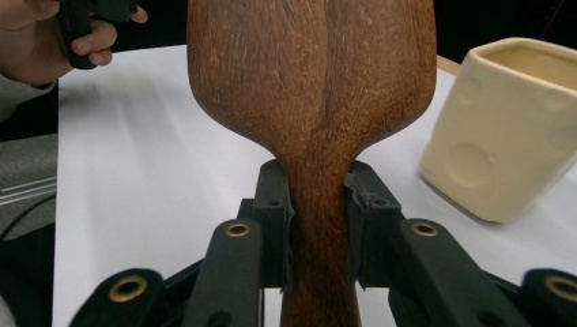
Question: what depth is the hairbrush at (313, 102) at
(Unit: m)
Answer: Approx. 0.087 metres.

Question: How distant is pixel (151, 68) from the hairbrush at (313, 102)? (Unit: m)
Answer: Approx. 0.378 metres.

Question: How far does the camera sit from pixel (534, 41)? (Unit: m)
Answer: Approx. 0.218 metres.

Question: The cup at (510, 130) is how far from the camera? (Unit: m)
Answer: Approx. 0.180 metres.

